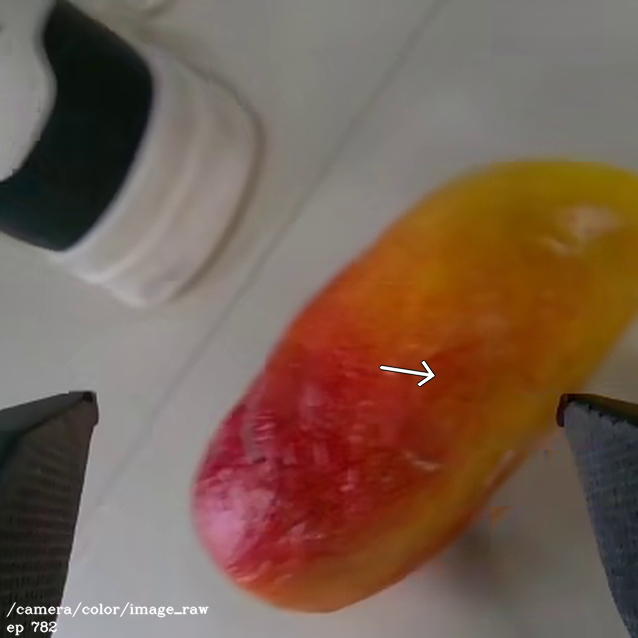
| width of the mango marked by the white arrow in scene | 4.7 centimeters |
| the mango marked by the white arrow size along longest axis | 10.2 centimeters |
